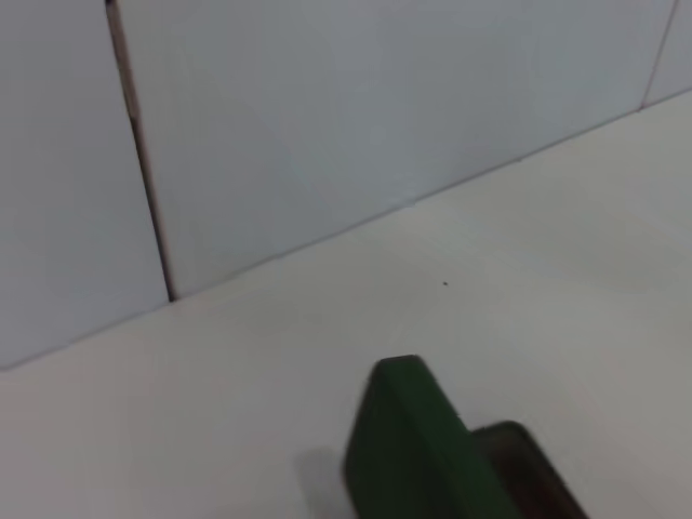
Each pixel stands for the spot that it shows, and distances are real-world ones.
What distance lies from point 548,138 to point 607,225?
0.318 ft

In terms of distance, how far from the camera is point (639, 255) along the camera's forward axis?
43.1 centimetres

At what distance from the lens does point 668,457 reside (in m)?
0.324

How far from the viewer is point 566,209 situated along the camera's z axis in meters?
0.469

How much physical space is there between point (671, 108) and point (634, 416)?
34.8 cm

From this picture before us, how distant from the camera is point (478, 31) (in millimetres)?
405

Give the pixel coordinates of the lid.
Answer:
(404,443)

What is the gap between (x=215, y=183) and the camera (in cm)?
36.0

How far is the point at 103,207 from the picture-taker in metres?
0.330

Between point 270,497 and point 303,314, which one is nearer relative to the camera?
point 270,497

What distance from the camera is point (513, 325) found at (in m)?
0.388

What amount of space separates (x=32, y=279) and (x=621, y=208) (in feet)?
1.249

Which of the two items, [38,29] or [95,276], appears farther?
[95,276]

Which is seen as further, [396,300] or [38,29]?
[396,300]

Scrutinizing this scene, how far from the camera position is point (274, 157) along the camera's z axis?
372 mm

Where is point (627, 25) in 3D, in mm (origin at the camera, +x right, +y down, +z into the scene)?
(211, -174, 486)

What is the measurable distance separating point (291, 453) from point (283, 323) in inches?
3.38

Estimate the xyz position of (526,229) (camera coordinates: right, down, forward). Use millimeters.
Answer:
(128, -23, 453)
